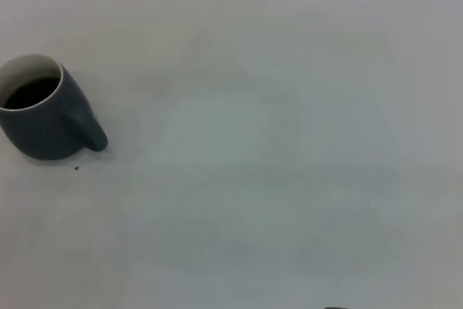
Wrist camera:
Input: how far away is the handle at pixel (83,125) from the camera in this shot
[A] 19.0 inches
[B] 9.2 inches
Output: A
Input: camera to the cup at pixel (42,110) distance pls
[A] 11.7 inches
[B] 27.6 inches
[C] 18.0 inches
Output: C
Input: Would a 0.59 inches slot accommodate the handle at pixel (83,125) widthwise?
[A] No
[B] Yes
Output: A
